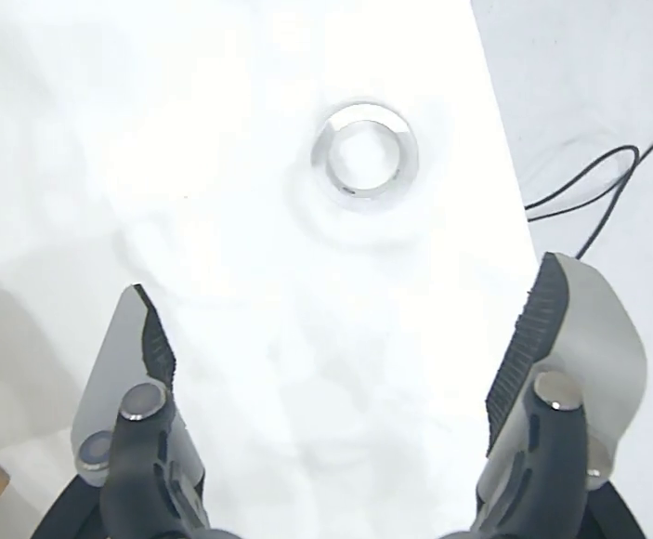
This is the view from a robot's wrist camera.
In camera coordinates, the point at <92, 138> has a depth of 9.2 inches.
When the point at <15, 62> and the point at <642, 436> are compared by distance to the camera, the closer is the point at <15, 62>.
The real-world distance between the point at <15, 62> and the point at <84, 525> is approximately 9.0 inches.
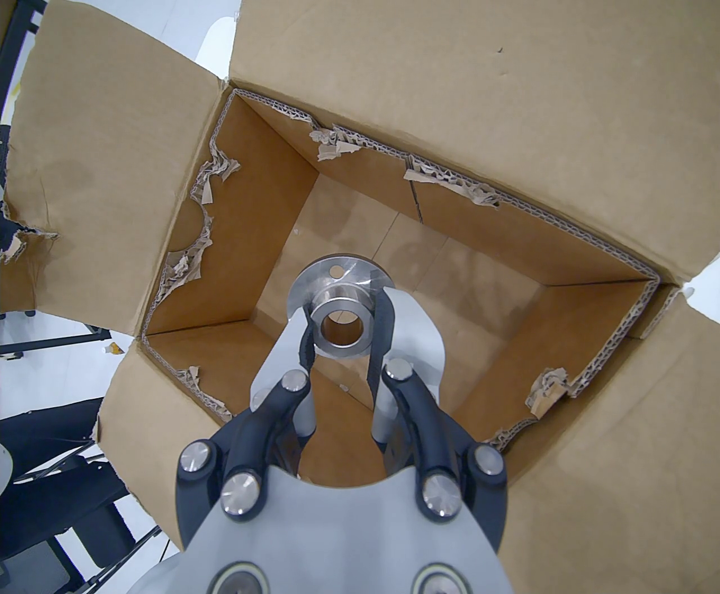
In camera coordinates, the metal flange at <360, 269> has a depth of 4.9 inches.
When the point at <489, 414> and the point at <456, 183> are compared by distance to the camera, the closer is the point at <456, 183>.
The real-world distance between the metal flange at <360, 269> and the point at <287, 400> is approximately 2.6 inches.
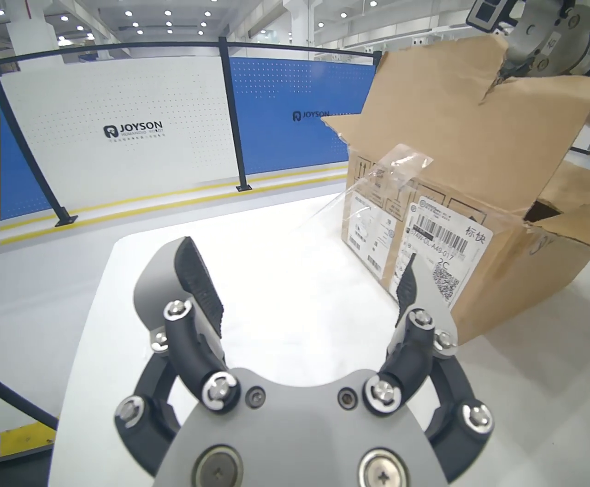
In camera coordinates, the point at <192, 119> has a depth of 70.2 inches.
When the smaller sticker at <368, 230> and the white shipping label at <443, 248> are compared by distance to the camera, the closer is the white shipping label.
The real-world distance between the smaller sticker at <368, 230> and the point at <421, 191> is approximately 4.2 inches.
